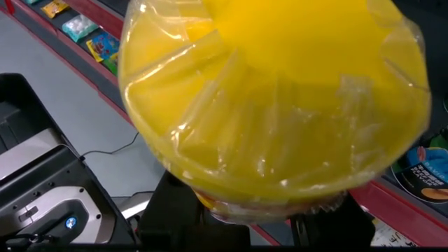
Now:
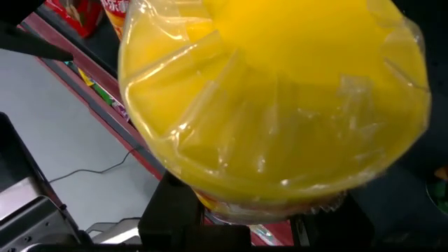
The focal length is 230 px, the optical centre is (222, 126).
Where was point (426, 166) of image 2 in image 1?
[439, 88]
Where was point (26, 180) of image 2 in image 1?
[47, 130]
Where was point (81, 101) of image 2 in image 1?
[90, 85]
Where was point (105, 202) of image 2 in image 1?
[116, 181]
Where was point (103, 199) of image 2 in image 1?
[114, 178]
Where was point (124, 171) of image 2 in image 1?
[134, 152]
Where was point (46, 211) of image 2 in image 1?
[66, 160]
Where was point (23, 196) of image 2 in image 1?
[45, 145]
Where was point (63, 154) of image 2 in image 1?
[74, 136]
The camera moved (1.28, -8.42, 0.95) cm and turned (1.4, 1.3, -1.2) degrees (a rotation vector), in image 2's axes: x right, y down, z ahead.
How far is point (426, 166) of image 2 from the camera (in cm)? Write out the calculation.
In image 1: (439, 88)
Lens distortion: small
Corrected for the turn = (439, 88) rotated by (-1.4, -1.3, 1.2) degrees = (429, 99)
Parallax in y = 99 − 166 = -67 px
Pixels from centre = 99 − 126 = -27 px
Depth = (focal length × move down − pixels from centre × move ahead) / parallax = (230 × (-8.42) − (-27) × 0.95) / (-67) = (-1936.6 − (-25.65)) / (-67) = -1910.95 / (-67) = 28.5 cm
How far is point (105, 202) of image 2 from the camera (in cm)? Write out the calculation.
In image 1: (116, 181)
Lens distortion: small
Corrected for the turn = (116, 181) rotated by (-1.4, -1.3, 1.2) degrees = (108, 185)
Parallax in y = 185 − 202 = -17 px
Pixels from centre = 185 − 126 = 59 px
Depth = (focal length × move down − pixels from centre × move ahead) / parallax = (230 × (-8.42) − 59 × 0.95) / (-17) = (-1936.6 − 56.05) / (-17) = -1992.65 / (-17) = 117.2 cm
